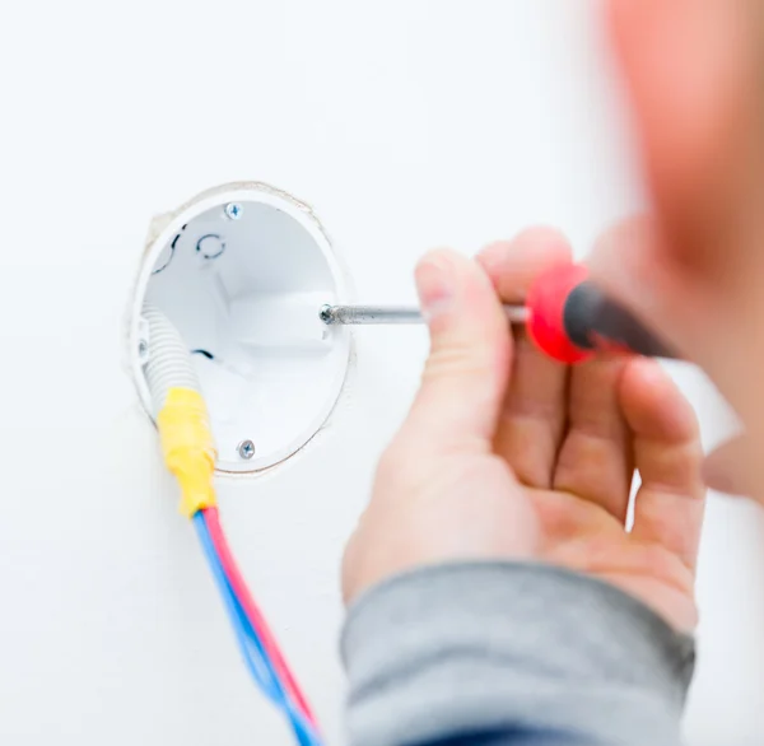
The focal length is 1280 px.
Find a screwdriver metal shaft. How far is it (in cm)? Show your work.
Location: (395, 313)
Endpoints: (318, 313), (527, 313)
Span in pixels = 527 - 318 = 209 px
Actual span ≈ 5.1 cm
Distance from the camera = focal length * actual span / span in pixels = 1280 * 5.1 / 209 = 31.2 cm
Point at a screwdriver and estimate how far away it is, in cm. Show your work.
Location: (546, 317)
Endpoints: (322, 307), (676, 355)
Span in pixels = sqrt((676 - 322)^2 + (355 - 307)^2) = 357 px
Actual span ≈ 7.0 cm
Distance from the camera = focal length * actual span / span in pixels = 1280 * 7.0 / 357 = 25.1 cm
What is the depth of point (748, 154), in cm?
20.8
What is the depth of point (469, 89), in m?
0.349
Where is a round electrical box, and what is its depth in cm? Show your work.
Location: (248, 318)
Endpoints: (218, 189), (279, 461)
Span in pixels = sqrt((279 - 218)^2 + (461 - 189)^2) = 279 px
Actual span ≈ 7.4 cm
Distance from the camera = focal length * actual span / span in pixels = 1280 * 7.4 / 279 = 33.9 cm
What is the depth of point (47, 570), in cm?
29.2
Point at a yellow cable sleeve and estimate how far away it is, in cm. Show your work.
Location: (189, 448)
Endpoints: (178, 388), (199, 509)
Span in pixels = sqrt((199 - 178)^2 + (509 - 388)^2) = 123 px
Actual span ≈ 2.8 cm
Distance from the camera = focal length * actual span / span in pixels = 1280 * 2.8 / 123 = 29.1 cm
